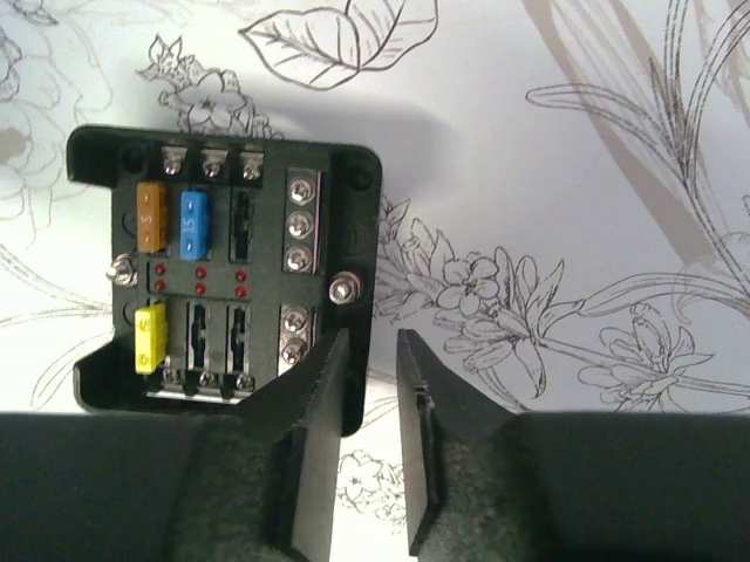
The distance from the camera to the yellow fuse at <152, 316> is 14 centimeters.
To center on the blue fuse at <193, 204>, the arm must translate left.
The distance separating the orange fuse at <152, 193> from the fingertips is 7 centimeters.
Measured left/right from the fingertips, the yellow fuse at <152, 316> sits 6 centimeters to the left.
